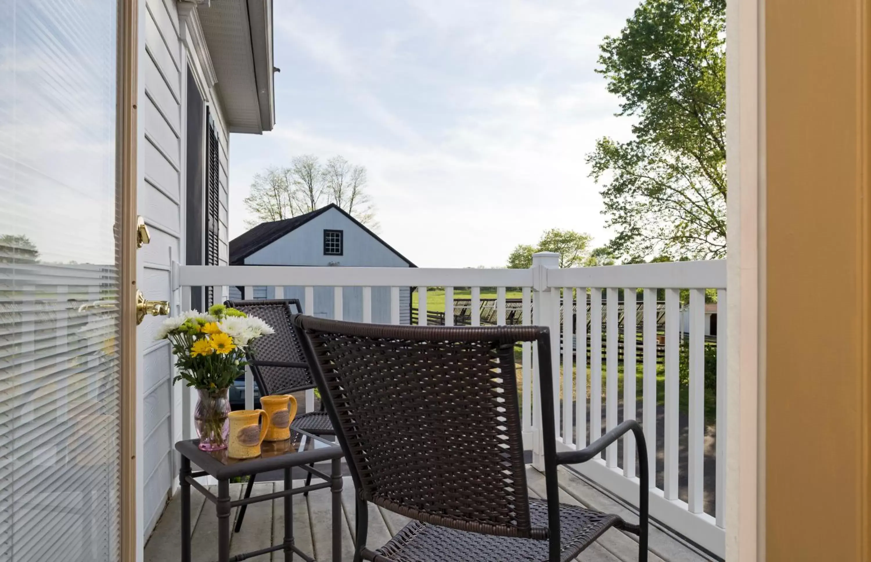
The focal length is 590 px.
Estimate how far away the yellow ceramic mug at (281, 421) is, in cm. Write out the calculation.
Endpoints: (279, 394), (279, 441)
Real span ≈ 14.5 cm
Apparent span = 441 - 394 = 47 px
Distance = focal length × real span / apparent span = 590 × 14.5 / 47 = 182.0 cm
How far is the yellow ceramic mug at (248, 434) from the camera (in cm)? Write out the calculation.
Endpoints: (248, 410), (248, 458)
Real span ≈ 14.1 cm
Apparent span = 458 - 410 = 48 px
Distance = focal length × real span / apparent span = 590 × 14.1 / 48 = 173.3 cm
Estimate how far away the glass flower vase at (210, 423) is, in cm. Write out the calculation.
Endpoints: (205, 389), (205, 451)
Real span ≈ 19.0 cm
Apparent span = 451 - 389 = 62 px
Distance = focal length × real span / apparent span = 590 × 19.0 / 62 = 180.8 cm
